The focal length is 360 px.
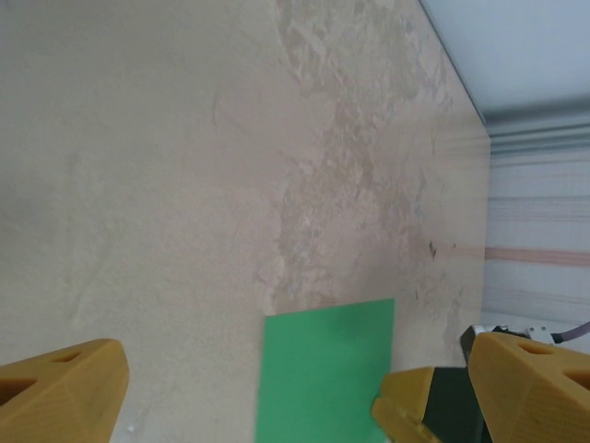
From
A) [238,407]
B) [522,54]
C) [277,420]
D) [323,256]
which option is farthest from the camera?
[522,54]

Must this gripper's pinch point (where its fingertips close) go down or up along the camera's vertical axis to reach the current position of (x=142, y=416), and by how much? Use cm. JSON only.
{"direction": "down", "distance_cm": 5.2}

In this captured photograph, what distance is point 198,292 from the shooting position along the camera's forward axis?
17.9 cm

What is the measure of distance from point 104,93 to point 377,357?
31.0 centimetres

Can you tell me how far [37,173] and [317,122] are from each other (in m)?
0.178

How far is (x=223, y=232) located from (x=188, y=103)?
0.066 metres

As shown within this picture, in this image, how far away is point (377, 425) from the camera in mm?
343

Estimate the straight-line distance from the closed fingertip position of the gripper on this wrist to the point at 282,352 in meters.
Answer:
0.145

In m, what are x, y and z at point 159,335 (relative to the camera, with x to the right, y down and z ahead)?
(-0.060, 0.053, 0.162)

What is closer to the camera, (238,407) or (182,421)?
(182,421)

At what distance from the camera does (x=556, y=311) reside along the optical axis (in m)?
0.665

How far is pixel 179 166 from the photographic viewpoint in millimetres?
169

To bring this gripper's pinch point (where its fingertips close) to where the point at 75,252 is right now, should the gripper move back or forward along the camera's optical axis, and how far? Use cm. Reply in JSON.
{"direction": "forward", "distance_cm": 4.1}

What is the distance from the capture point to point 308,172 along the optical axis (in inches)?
9.76

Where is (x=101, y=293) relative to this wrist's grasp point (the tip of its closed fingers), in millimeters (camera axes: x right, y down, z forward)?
(-76, -5, 48)

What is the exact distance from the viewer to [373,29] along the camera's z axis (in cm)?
32.2

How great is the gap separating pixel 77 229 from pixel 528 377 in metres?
0.146

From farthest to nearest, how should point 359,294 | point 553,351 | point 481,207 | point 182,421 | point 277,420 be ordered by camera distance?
1. point 481,207
2. point 359,294
3. point 277,420
4. point 182,421
5. point 553,351

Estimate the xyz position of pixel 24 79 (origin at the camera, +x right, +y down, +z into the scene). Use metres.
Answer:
(-0.091, -0.047, 0.121)

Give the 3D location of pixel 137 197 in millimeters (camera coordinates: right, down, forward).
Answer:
(-66, -9, 153)

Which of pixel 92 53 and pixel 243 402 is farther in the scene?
pixel 243 402

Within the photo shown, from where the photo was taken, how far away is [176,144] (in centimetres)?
16.8

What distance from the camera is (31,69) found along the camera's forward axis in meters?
0.123

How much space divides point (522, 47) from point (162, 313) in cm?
67.8

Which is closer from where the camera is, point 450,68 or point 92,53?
point 92,53

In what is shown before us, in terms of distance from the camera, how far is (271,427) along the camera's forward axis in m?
0.223

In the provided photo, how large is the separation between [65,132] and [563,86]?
32.24 inches
